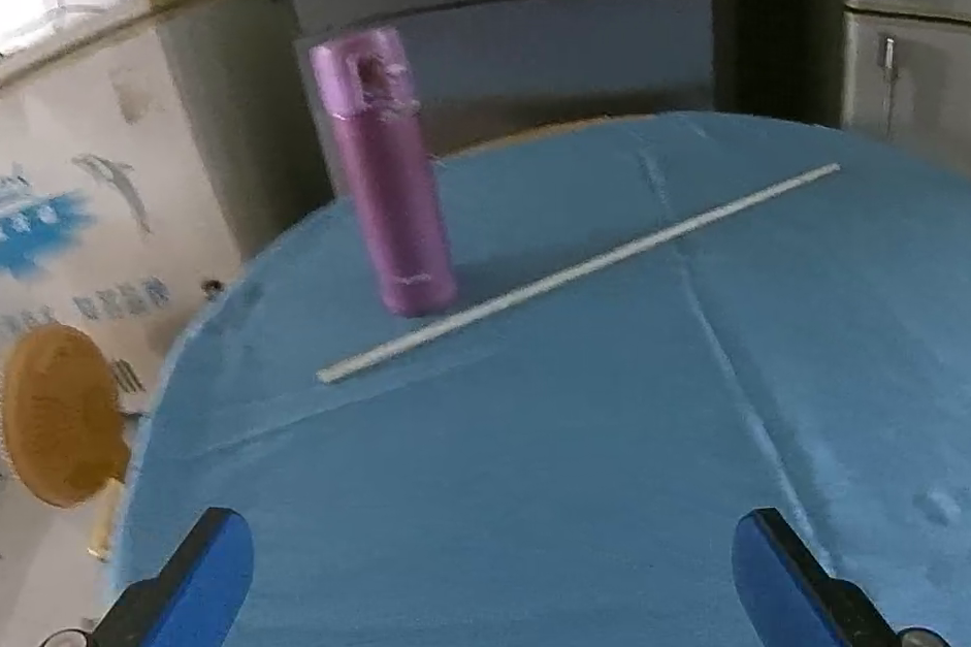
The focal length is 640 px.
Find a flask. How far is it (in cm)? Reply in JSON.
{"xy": [387, 180], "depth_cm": 44.1}
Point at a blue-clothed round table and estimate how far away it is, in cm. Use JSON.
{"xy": [903, 417], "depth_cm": 34.4}
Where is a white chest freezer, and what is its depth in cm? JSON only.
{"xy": [57, 211], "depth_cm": 99.6}
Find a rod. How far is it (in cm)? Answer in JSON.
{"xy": [571, 276], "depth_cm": 51.4}
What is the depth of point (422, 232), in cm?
47.7
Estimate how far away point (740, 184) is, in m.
0.605
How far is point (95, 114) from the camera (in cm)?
88.5
